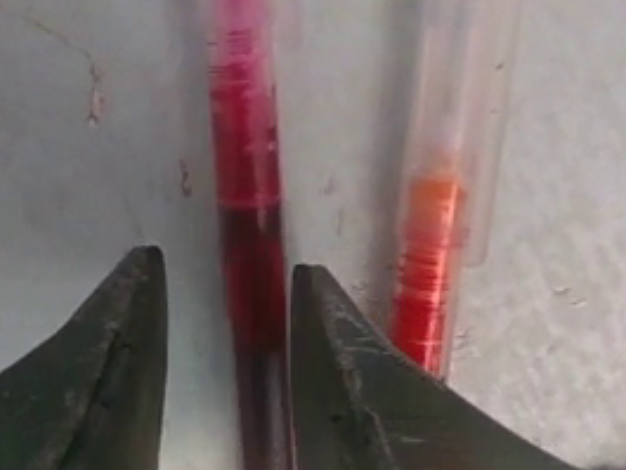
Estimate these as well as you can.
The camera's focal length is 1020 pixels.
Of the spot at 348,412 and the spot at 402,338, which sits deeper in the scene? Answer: the spot at 402,338
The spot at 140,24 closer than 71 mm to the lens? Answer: no
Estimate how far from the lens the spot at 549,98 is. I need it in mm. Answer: 158 mm
